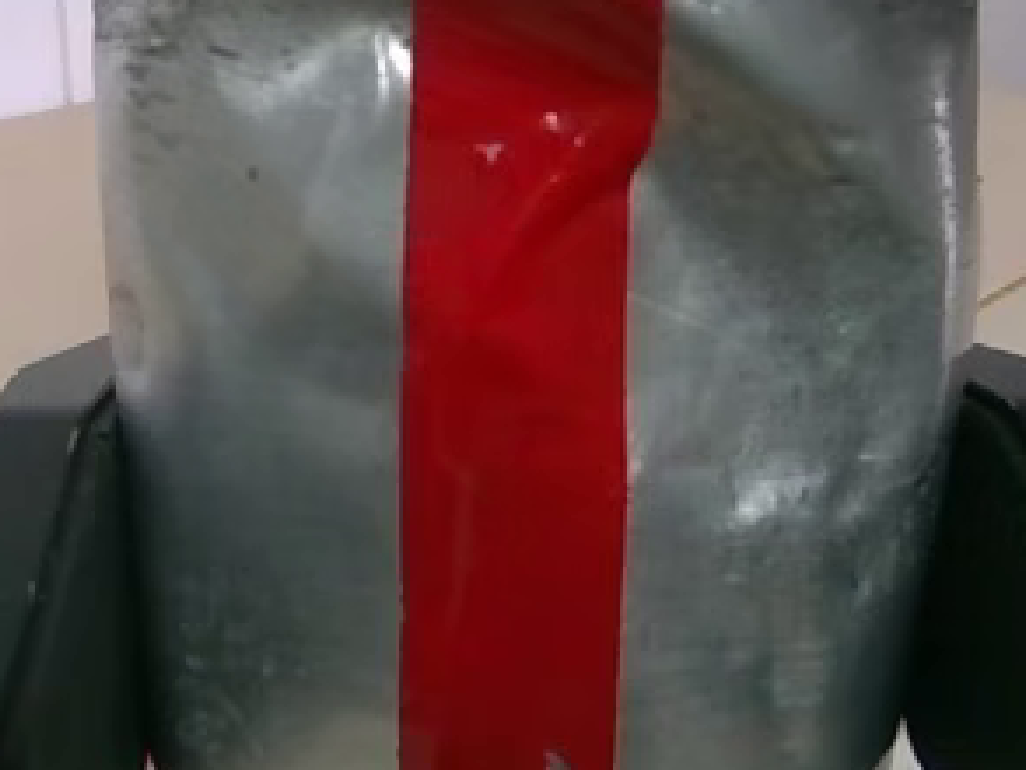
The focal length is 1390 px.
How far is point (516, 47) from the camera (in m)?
0.063
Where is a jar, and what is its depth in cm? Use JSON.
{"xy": [530, 397], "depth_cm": 6.7}
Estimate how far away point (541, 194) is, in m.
0.064
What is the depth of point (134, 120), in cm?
7.2
